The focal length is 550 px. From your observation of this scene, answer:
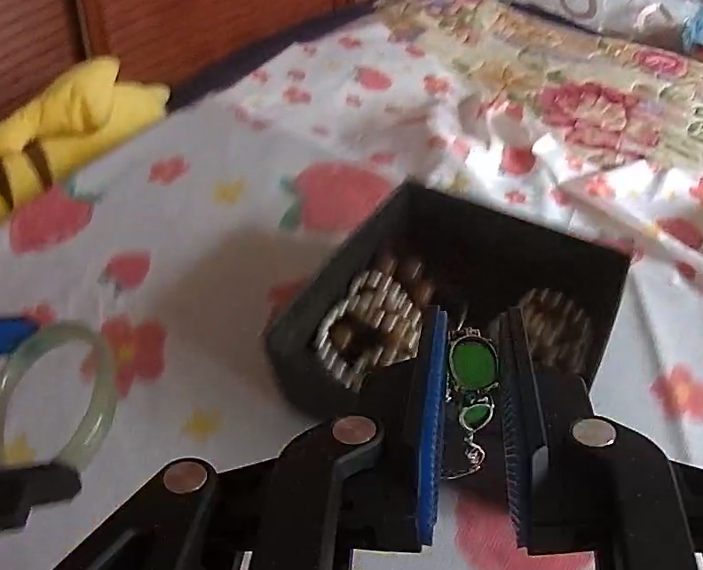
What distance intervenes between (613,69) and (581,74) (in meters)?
0.09

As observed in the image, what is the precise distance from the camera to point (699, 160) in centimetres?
83.4

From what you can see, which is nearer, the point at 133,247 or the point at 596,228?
the point at 133,247

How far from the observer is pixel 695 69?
3.429ft

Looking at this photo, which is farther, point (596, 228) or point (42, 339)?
point (596, 228)

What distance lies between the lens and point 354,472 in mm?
82

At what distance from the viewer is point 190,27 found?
96.7 centimetres

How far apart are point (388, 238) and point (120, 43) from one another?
32.34 inches

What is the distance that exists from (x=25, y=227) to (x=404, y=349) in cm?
31.1

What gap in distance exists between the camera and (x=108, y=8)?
2.622 ft

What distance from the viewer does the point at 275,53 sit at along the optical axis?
1.00m

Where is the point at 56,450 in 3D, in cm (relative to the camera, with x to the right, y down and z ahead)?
(-15.8, 9.1, 24.9)

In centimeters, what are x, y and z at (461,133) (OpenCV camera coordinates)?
(17.7, -24.8, 86.0)

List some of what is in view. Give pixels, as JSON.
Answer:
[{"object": "black box", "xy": [447, 297]}, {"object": "green-stone necklace", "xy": [472, 365]}]

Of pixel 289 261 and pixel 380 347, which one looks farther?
pixel 289 261

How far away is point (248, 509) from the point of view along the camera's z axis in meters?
0.08

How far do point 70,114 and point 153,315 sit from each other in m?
0.42

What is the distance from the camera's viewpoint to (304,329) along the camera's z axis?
24.9cm
